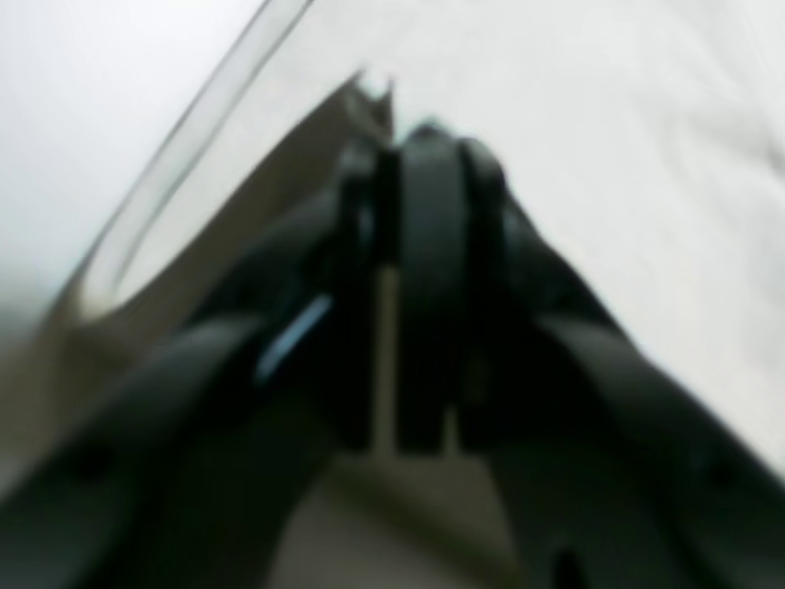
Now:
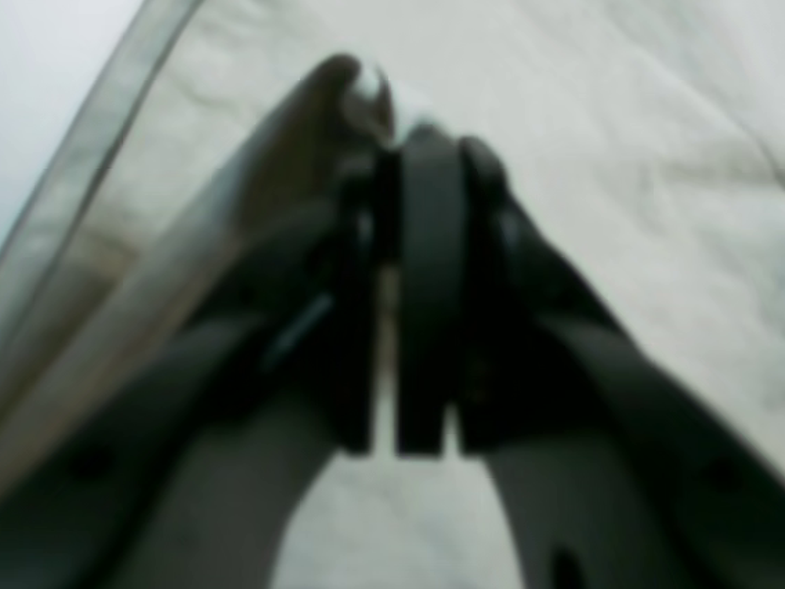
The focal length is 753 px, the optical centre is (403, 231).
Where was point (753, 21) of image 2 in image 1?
[761, 40]
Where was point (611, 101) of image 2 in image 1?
[651, 56]
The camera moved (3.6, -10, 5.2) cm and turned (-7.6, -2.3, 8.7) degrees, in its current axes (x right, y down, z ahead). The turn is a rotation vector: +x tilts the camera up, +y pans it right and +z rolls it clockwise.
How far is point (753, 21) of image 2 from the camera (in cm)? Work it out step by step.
In image 1: (761, 40)
Lens distortion: small
With the camera's turn undone = (761, 40) rotated by (7.6, 2.3, -8.7) degrees = (774, -135)
Disparity in y = -135 - 21 = -156 px
Pixels from centre = -135 - 231 = -366 px
Depth = (focal length · move down - pixels from centre · move ahead) / disparity = (753 · (-10) - (-366) · 5.2) / (-156) = (-7530 - (-1903.2)) / (-156) = -5626.8 / (-156) = 36.1 cm
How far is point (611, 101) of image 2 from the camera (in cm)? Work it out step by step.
In image 1: (651, 56)
Lens distortion: small
With the camera's turn undone = (651, 56) rotated by (7.6, 2.3, -8.7) degrees = (658, -97)
Disparity in y = -97 - 101 = -198 px
Pixels from centre = -97 - 231 = -328 px
Depth = (focal length · move down - pixels from centre · move ahead) / disparity = (753 · (-10) - (-328) · 5.2) / (-198) = (-7530 - (-1705.6)) / (-198) = -5824.4 / (-198) = 29.4 cm
